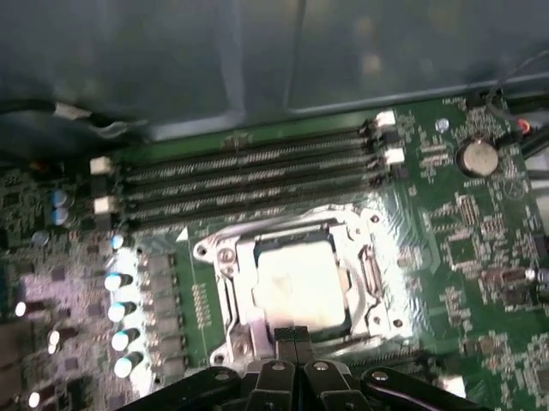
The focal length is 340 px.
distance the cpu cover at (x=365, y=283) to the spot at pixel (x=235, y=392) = 96 millimetres
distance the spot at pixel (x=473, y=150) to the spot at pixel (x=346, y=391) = 157 millimetres
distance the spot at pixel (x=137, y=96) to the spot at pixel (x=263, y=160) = 70 millimetres
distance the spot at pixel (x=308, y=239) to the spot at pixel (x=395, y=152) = 63 millimetres
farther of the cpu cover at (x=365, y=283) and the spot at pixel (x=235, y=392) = the cpu cover at (x=365, y=283)
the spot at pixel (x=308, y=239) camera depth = 176 millimetres
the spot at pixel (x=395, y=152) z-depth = 174 millimetres
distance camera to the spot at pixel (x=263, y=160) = 186 millimetres
